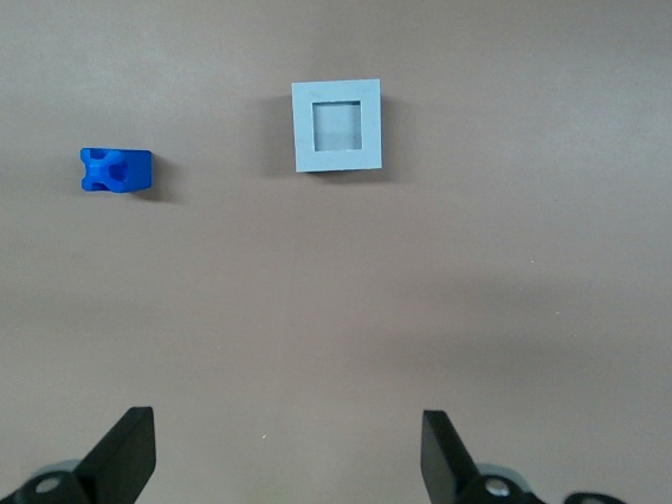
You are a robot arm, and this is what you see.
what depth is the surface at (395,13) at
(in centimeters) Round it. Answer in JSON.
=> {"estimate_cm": 52}
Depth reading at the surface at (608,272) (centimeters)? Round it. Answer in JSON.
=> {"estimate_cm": 59}
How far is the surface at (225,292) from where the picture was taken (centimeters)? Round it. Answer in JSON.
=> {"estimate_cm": 59}
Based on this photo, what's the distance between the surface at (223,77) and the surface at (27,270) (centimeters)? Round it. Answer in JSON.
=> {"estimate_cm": 35}
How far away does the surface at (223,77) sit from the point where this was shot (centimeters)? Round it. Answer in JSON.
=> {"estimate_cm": 53}
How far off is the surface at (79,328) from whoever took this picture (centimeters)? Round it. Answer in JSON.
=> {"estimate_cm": 59}
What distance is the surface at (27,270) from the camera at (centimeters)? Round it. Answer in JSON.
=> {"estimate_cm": 57}
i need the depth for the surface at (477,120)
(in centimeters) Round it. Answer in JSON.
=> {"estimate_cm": 55}
